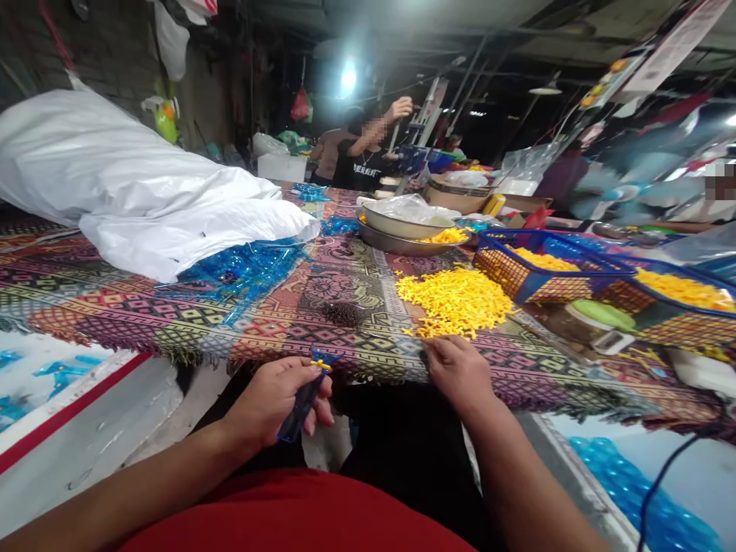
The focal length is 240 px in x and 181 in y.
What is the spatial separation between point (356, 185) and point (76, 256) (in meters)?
1.475

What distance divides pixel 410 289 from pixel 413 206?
0.307m

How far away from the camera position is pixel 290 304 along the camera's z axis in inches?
17.25

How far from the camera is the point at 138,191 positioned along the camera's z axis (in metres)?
0.343

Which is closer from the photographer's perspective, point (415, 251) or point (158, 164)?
point (158, 164)

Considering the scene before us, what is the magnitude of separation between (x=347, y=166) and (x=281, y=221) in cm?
115.4

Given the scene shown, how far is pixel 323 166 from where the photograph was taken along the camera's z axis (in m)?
2.150

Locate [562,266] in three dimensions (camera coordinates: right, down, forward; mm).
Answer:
(434, -29, 684)

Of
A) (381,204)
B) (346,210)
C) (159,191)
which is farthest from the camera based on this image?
(346,210)

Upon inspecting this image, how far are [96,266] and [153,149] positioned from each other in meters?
0.385

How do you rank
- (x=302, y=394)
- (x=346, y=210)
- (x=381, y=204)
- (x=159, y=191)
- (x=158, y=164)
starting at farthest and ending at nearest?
(x=346, y=210), (x=381, y=204), (x=158, y=164), (x=159, y=191), (x=302, y=394)

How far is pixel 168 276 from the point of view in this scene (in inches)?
14.33

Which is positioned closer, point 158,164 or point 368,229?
point 158,164

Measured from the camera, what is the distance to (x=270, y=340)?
0.351 m

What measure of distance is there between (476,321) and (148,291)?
0.618m

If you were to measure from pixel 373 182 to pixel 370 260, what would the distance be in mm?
1155

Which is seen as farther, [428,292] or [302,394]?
[428,292]

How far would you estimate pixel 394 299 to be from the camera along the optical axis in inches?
21.24

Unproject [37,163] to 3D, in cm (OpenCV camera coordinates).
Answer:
(-56.4, -26.1, 29.5)

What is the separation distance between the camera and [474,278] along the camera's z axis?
0.666 metres

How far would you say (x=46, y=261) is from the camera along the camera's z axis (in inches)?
13.59

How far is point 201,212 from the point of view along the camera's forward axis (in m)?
0.409

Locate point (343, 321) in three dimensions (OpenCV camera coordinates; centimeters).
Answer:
(-4.5, 10.7, 43.2)
